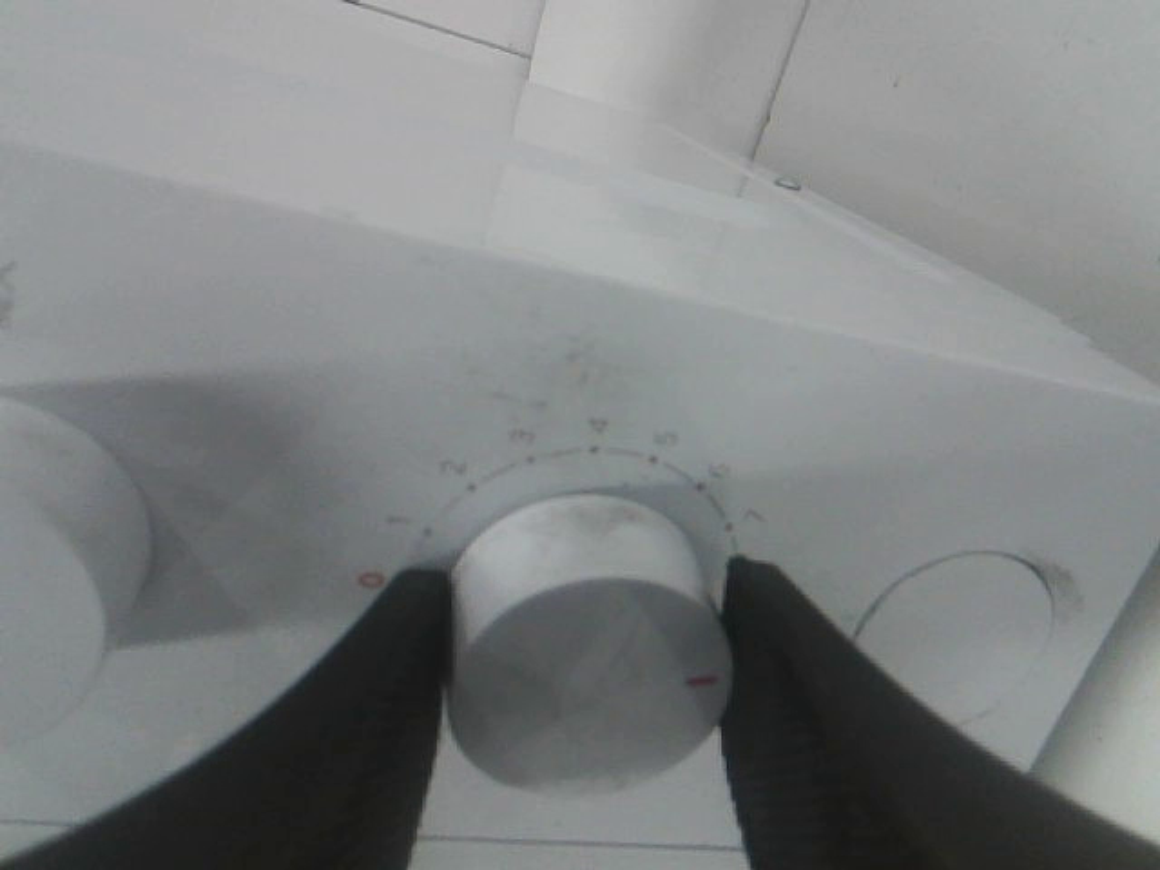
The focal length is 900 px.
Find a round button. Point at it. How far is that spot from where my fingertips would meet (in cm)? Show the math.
Where the fingertips would meet: at (581, 637), depth ≈ 12.0 cm
Round button: at (75, 524), depth ≈ 9.4 cm
Forward = object depth − fingertip depth = 9.4 − 12.0 = -2.6 cm
Right of the fingertips ≈ -5.2 cm
Down from the fingertips ≈ -1.9 cm
Distance = √(forward² + right² + down²) = √((-2.6)² + (-5.2)² + (-1.9)²) = 6.1 cm
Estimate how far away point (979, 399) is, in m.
0.126
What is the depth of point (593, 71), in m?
0.646
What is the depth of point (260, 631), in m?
0.120
